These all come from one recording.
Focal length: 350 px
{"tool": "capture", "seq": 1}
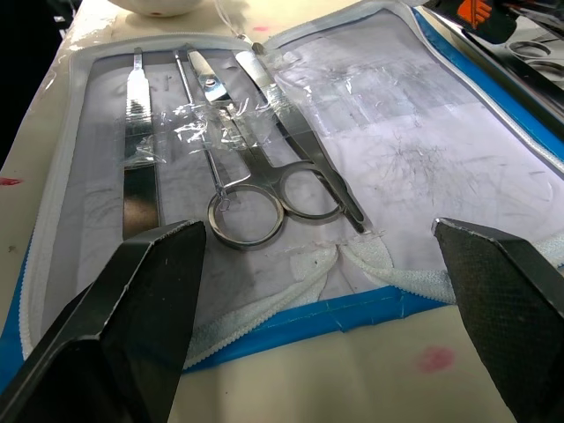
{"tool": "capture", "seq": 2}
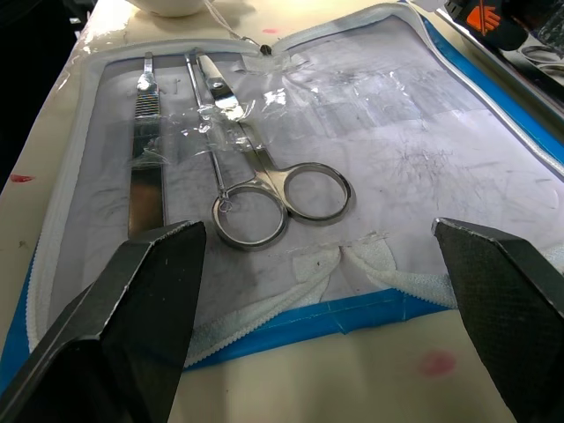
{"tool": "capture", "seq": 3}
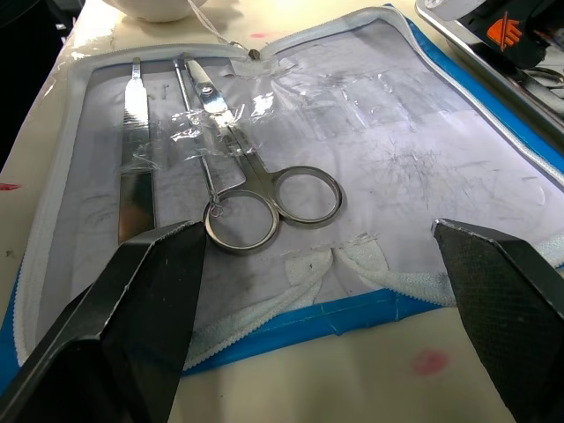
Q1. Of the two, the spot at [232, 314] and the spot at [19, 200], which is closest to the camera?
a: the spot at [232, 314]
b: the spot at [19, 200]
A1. a: the spot at [232, 314]

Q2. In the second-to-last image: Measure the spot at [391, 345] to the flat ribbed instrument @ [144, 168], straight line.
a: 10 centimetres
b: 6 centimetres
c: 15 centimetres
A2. a: 10 centimetres

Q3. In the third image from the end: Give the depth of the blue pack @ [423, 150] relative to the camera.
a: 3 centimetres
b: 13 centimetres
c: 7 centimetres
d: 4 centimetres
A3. b: 13 centimetres

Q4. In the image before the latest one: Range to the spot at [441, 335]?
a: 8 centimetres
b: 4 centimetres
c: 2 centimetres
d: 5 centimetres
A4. a: 8 centimetres

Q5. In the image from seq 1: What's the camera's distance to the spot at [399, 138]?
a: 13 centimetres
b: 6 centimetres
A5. a: 13 centimetres

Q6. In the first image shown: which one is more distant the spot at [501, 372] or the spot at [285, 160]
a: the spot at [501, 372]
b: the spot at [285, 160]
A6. b: the spot at [285, 160]

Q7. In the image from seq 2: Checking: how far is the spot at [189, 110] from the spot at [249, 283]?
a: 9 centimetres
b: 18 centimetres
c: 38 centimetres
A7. a: 9 centimetres

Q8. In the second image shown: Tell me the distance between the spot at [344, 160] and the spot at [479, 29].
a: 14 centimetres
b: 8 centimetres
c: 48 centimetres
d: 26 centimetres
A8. a: 14 centimetres

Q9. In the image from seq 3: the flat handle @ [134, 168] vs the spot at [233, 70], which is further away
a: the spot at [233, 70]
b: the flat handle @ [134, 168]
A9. a: the spot at [233, 70]

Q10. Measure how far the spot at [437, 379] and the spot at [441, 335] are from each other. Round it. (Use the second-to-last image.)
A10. 1 centimetre

